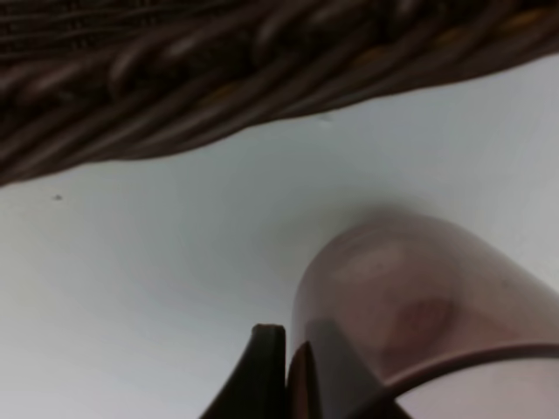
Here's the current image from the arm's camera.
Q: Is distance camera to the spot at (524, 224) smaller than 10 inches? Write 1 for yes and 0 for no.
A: 1
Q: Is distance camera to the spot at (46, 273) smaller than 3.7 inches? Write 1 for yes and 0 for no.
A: 0
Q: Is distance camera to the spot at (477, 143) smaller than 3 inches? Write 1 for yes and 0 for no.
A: 0
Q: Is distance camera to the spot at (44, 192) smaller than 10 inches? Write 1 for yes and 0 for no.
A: 1
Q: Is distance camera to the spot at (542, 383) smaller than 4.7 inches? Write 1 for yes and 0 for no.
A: 0
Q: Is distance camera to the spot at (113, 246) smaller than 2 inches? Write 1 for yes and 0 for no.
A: 0
